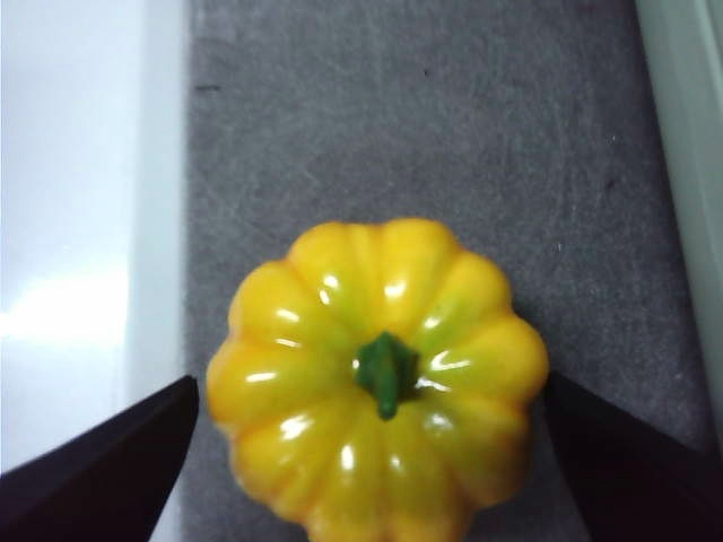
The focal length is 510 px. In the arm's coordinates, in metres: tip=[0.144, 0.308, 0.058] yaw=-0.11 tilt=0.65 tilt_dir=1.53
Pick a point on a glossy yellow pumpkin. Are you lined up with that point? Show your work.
Glossy yellow pumpkin: at (373, 378)
Where the gripper would land if lowered vertically: (374, 391)
Error right in the image ~ 0.001 m
Error up in the image ~ 0.002 m
Image right, in the arm's axes = (cos(yaw), sin(yaw)) = (cos(-0.11), sin(-0.11)) = (0.994, -0.110)
Image up, in the arm's axes = (-sin(yaw), cos(yaw)) = (0.110, 0.994)
Move = error right * image right + error up * image up = 0.001 * (0.994, -0.110) + 0.002 * (0.110, 0.994) = (0.001, 0.002) m
New position = tip + move = (0.144, 0.308) + (0.001, 0.002) = (0.145, 0.310) m
Distance to move = sqrt(0.001**2 + 0.002**2) = 0.002 m
Lined up (within 0.02 m)? 0.002 < 0.02, so yes
